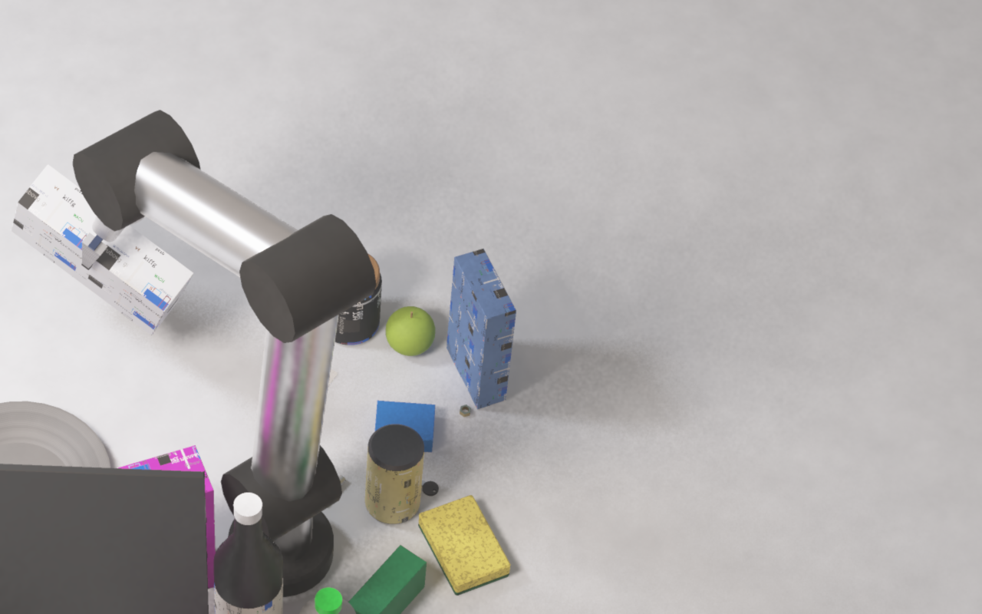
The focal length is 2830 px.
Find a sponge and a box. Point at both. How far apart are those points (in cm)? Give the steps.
Sponge: pixel (464, 545), depth ≈ 332.0 cm
Box: pixel (119, 267), depth ≈ 325.8 cm
Offset across the image ≈ 51.3 cm
Depth offset = 332.0 - 325.8 = 6.2 cm
Straight-line distance = √(offset across the image² + depth offset²) = √(51.3² + 6.2²) = 51.7 cm
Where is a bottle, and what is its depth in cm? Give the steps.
Pixel: (248, 565)
Opposite edges: (215, 553), (281, 553)
Size in the image = 281 - 215 = 66 px
True size ≈ 7.1 cm
Depth = focal length · true size / size in the image = 2830 · 7.1 / 66 = 304.4 cm
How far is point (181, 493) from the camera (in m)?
2.820
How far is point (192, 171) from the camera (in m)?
2.951
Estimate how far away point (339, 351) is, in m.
3.509
